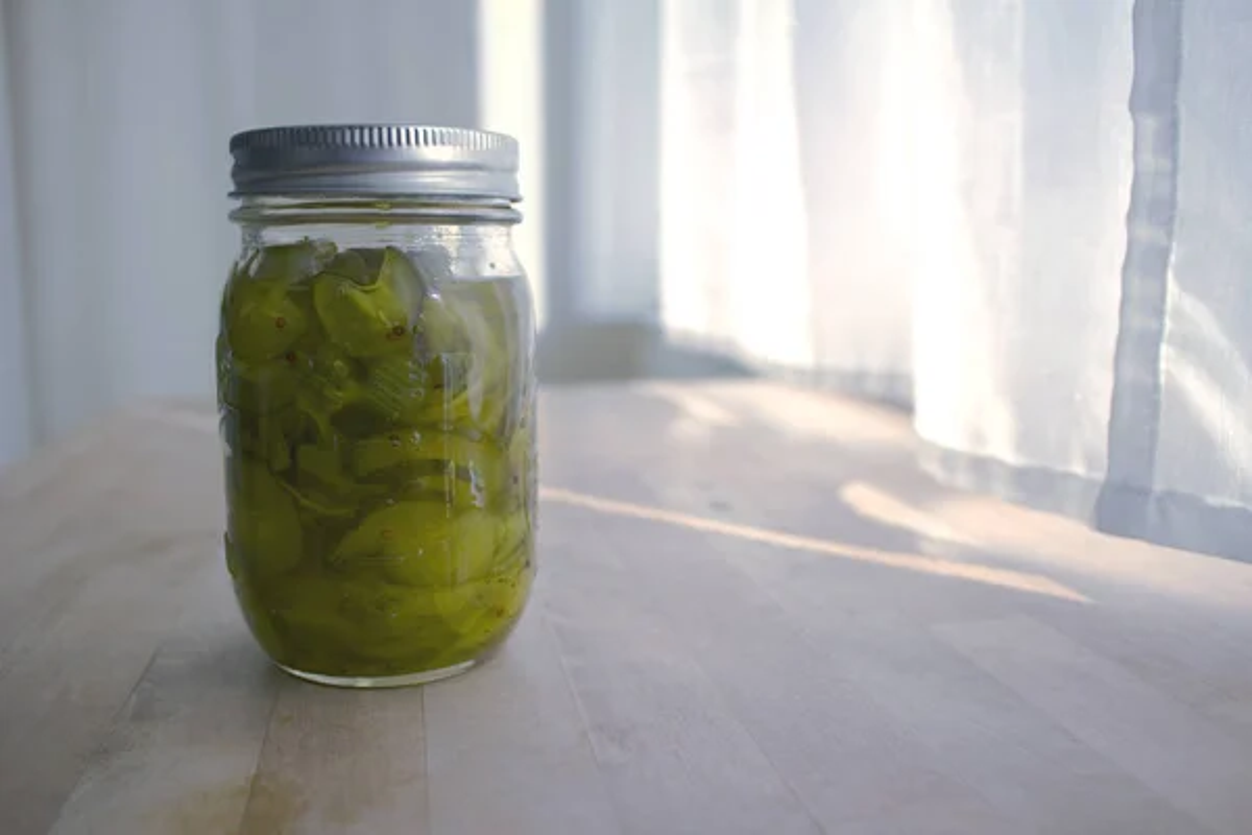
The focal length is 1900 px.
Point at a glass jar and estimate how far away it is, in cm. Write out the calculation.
Pixel: (376, 401)
Endpoints: (372, 126), (384, 685)
Apparent size = sqrt((384 - 372)^2 + (685 - 126)^2) = 559 px
Real size: about 13.8 cm
Depth = focal length * real size / apparent size = 1900 * 13.8 / 559 = 46.9 cm
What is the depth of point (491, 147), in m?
0.47
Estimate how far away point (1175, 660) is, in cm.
49.8
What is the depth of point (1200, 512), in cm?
57.7
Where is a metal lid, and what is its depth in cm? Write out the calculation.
Pixel: (374, 161)
Endpoints: (234, 159), (516, 163)
Apparent size = sqrt((516 - 234)^2 + (163 - 159)^2) = 282 px
Real size: about 6.8 cm
Depth = focal length * real size / apparent size = 1900 * 6.8 / 282 = 45.8 cm
